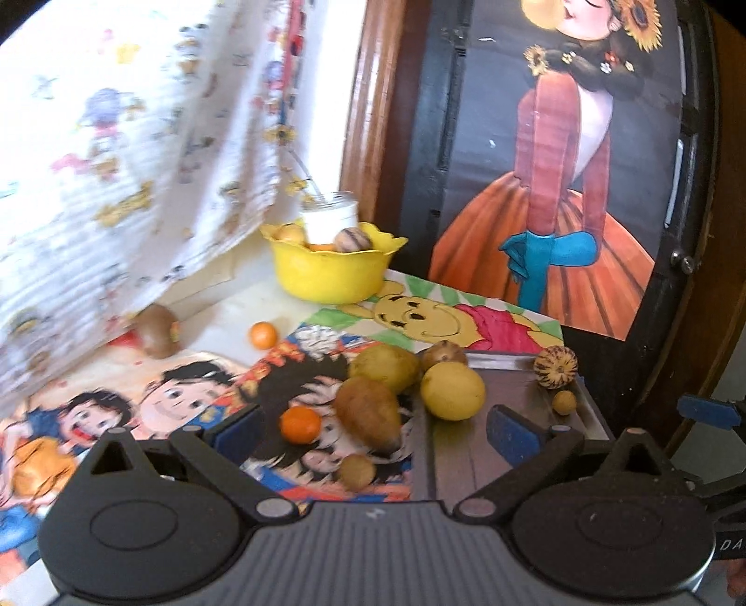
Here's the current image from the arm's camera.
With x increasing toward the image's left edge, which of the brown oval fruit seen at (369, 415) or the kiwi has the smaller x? the brown oval fruit
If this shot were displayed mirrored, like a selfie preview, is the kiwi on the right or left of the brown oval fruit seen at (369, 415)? right
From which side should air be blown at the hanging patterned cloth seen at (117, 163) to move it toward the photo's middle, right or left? left
